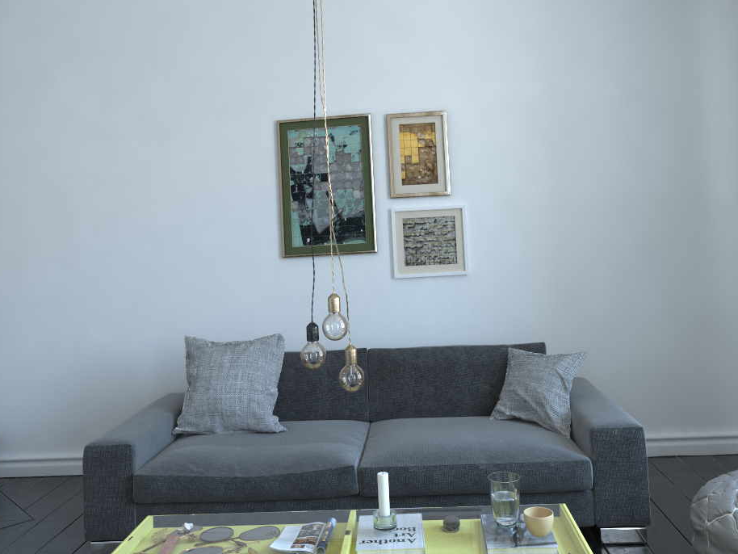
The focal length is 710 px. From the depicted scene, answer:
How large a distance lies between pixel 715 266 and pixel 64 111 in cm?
394

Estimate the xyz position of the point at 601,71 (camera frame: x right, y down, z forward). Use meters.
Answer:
(1.36, -1.19, 4.02)

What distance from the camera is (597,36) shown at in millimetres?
4013

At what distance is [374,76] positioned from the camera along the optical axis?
4.11 meters

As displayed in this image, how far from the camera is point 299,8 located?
4.11 meters

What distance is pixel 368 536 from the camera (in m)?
11.6

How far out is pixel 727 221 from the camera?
13.2 ft

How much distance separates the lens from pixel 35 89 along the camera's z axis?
425cm

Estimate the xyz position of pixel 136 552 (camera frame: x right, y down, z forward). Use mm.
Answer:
(-3363, 3955, 10776)

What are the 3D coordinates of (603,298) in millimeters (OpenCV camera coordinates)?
(1345, 120, 4095)

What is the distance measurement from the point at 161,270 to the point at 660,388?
2967mm

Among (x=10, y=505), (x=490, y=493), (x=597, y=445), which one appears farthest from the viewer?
(x=10, y=505)

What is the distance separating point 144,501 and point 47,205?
2.06 m

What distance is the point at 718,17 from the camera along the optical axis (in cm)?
396

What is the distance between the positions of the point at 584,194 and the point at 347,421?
6.06 ft

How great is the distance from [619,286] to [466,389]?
1.13 m

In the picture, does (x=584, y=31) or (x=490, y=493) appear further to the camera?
(x=584, y=31)

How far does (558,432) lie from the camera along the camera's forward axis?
336 centimetres

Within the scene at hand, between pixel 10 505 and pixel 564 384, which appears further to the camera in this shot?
pixel 10 505

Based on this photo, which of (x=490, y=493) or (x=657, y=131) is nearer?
(x=490, y=493)

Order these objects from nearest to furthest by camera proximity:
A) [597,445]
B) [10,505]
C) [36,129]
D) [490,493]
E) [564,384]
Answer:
[490,493]
[597,445]
[564,384]
[10,505]
[36,129]

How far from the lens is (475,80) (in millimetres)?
4071

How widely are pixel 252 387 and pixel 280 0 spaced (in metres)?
2.26
